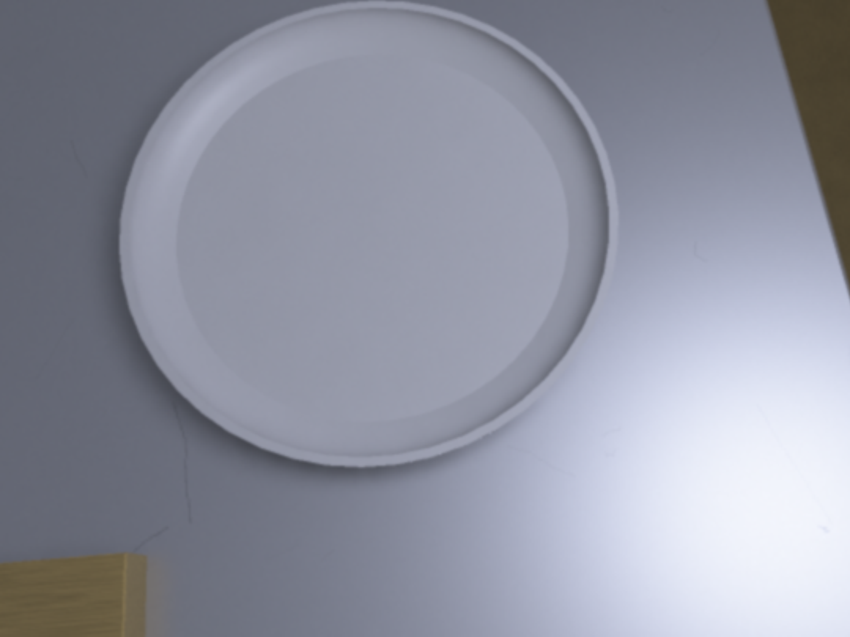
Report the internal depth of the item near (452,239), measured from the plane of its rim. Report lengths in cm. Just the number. 1.1
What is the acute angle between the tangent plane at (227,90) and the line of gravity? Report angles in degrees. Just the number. 60
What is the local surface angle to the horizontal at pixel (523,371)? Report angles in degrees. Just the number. 27
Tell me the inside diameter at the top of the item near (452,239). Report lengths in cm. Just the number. 16.1
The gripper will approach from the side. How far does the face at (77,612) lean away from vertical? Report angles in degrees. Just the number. 90
